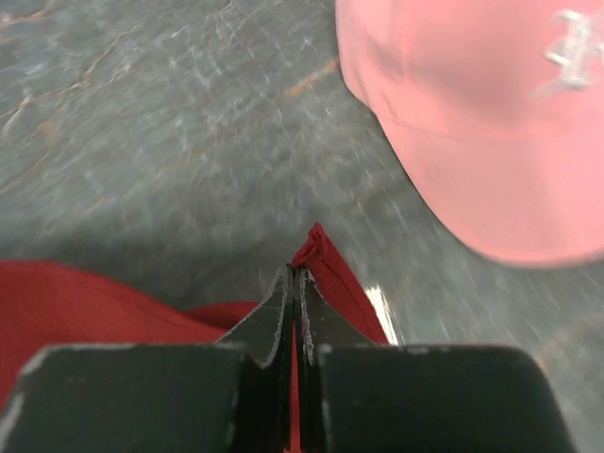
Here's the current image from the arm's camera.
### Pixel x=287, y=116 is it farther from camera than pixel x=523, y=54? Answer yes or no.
Yes.

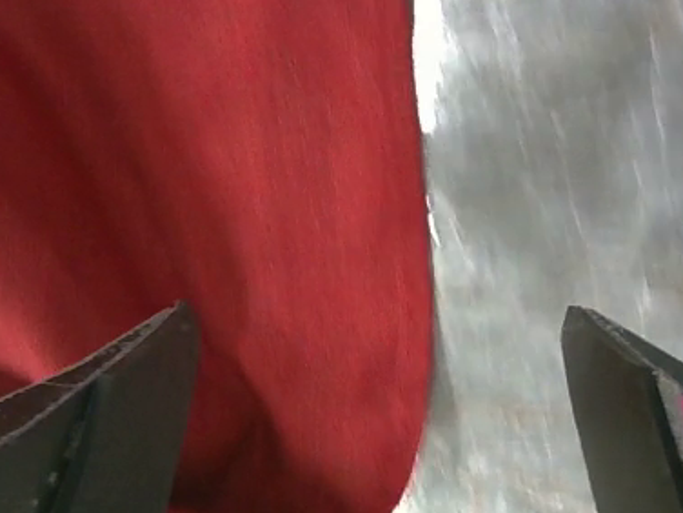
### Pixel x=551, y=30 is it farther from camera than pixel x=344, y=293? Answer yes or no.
No.

